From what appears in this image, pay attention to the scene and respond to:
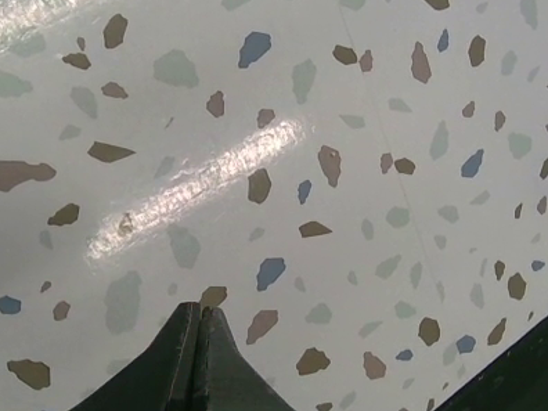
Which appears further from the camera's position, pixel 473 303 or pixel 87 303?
pixel 473 303

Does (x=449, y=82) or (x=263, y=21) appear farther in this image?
(x=449, y=82)

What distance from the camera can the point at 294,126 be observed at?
254 millimetres

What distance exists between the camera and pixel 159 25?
0.218 m

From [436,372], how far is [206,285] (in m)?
0.160

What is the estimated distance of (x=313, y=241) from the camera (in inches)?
10.52

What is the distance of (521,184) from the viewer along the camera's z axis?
0.331m

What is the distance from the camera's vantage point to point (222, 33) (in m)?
0.231

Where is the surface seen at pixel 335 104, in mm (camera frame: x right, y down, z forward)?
(29, -48, 262)

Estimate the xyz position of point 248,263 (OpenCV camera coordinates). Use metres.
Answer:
(-0.012, 0.027, 0.252)

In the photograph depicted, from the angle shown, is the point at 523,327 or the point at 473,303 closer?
the point at 473,303

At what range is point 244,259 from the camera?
0.251 meters

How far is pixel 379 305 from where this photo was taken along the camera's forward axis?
0.293 m

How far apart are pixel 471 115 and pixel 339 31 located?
95 millimetres

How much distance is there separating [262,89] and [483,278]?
18.1 cm

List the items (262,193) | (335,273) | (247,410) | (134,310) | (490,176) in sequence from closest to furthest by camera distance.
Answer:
(247,410), (134,310), (262,193), (335,273), (490,176)

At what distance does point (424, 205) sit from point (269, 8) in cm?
13.3

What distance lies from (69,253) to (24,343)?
41 mm

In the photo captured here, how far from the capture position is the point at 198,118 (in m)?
0.231

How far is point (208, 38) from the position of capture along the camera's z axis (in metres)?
0.228

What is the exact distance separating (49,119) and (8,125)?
0.048ft

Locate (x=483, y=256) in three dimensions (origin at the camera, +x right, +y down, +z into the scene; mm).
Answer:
(122, 30, 325)

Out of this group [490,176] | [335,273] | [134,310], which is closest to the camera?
[134,310]
